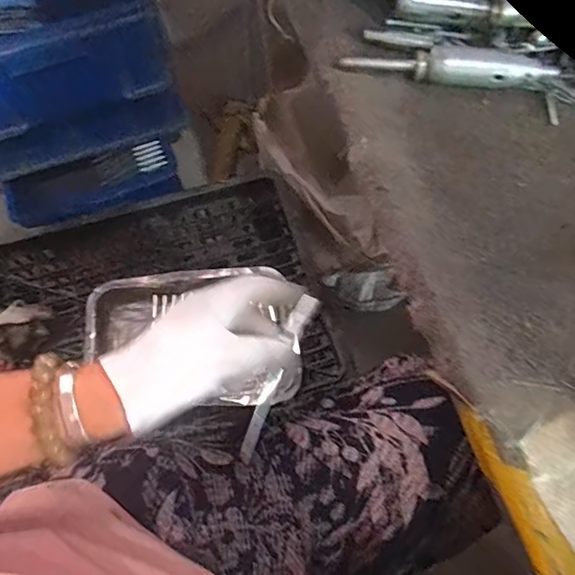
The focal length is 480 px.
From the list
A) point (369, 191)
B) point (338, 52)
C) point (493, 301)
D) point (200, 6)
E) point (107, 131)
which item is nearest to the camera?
point (493, 301)

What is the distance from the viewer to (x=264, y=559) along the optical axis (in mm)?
350

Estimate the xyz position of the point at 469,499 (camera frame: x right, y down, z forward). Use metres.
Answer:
(0.132, 0.154, 0.347)

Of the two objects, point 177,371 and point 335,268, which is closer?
point 177,371

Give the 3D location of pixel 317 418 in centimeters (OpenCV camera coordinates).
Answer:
(2.4, 10.6, 38.5)

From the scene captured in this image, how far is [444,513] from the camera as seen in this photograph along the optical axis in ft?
1.143

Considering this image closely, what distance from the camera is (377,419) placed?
366 mm

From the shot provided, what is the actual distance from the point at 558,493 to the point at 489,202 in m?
0.178

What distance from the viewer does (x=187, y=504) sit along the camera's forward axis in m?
0.366

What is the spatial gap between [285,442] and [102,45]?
0.568 metres

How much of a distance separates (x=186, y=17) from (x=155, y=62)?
1.544 feet

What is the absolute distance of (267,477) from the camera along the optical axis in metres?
0.363

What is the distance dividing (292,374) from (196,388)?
26.9 centimetres

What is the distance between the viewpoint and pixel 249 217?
0.694 m

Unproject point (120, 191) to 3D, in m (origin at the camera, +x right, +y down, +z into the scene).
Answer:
(-0.308, -0.178, 0.877)

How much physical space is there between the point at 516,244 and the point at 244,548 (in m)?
0.286

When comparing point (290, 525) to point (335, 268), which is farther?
point (335, 268)

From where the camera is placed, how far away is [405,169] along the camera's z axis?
322 mm

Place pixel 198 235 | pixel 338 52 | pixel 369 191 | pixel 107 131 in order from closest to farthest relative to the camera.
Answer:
pixel 369 191 → pixel 338 52 → pixel 198 235 → pixel 107 131

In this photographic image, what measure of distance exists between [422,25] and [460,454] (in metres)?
0.328

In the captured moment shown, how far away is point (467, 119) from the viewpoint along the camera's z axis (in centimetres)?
34.6

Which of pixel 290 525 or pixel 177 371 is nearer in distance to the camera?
pixel 177 371

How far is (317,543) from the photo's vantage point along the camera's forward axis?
1.143 ft
